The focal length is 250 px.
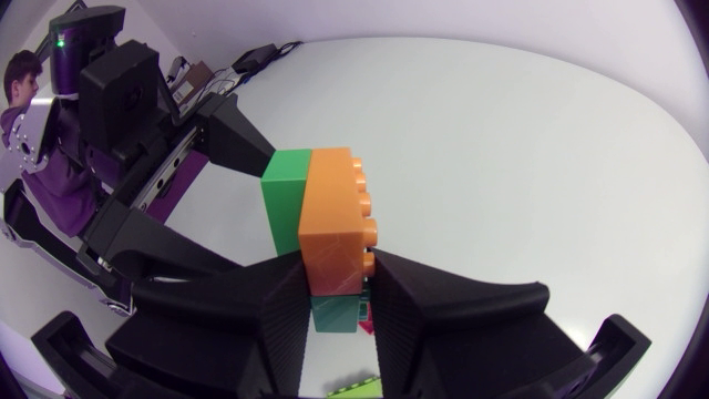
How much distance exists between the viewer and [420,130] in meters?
0.393

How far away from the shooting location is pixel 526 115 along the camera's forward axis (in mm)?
318

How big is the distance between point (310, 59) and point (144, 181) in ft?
2.458

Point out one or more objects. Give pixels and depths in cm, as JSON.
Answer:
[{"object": "orange brick", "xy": [331, 216], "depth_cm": 8.8}]

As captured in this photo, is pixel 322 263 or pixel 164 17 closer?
pixel 322 263

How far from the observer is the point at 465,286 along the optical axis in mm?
56

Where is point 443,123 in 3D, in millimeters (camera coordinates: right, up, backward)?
(160, 103, -381)

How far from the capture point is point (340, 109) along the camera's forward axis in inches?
20.17

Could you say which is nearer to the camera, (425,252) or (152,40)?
(425,252)

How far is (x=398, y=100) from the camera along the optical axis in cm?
45.4

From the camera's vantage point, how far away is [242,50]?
47.52 inches

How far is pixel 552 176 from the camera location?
0.255 metres

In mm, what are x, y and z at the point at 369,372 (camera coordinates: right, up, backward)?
(27, -211, -229)

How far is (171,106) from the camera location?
0.708 m

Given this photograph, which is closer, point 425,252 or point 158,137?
point 158,137

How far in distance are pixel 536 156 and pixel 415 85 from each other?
10.74 inches

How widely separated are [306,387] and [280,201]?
10.90 inches

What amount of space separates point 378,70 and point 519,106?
32.9cm
